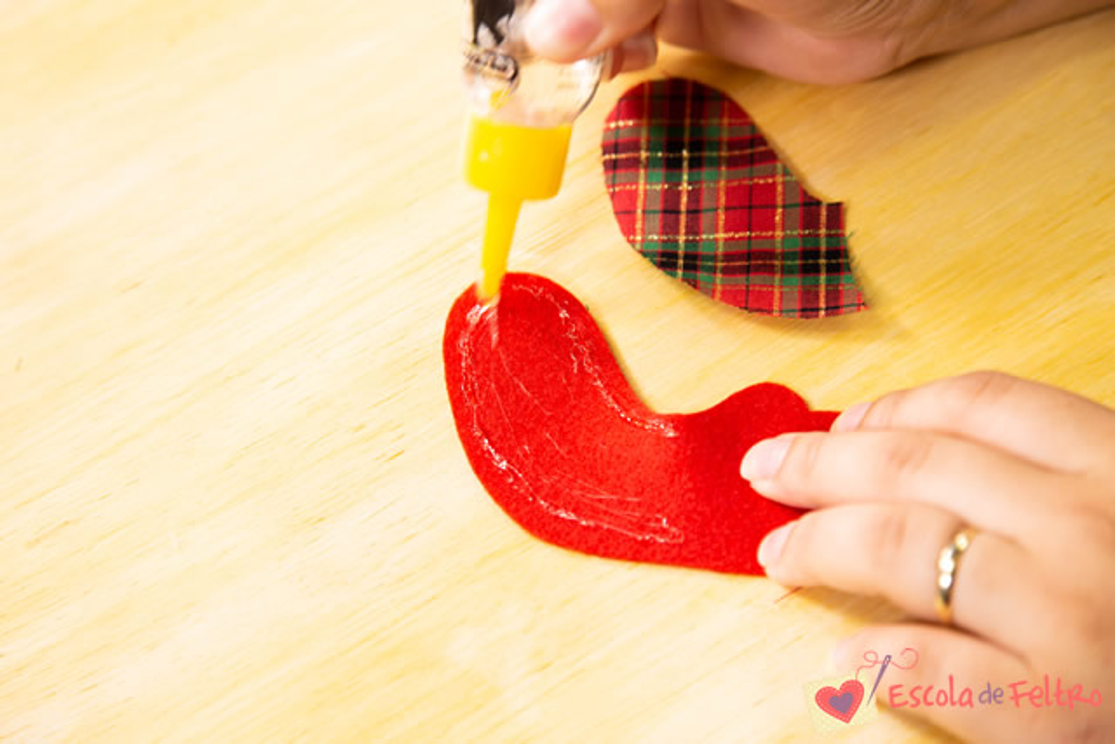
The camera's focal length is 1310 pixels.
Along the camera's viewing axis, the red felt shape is twenty-seven centimetres out.
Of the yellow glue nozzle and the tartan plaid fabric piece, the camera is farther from the tartan plaid fabric piece.
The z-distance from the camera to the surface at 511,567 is twenty-six centimetres.
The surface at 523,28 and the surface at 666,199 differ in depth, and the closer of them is the surface at 523,28.
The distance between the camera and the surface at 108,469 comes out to twenty-seven centimetres.
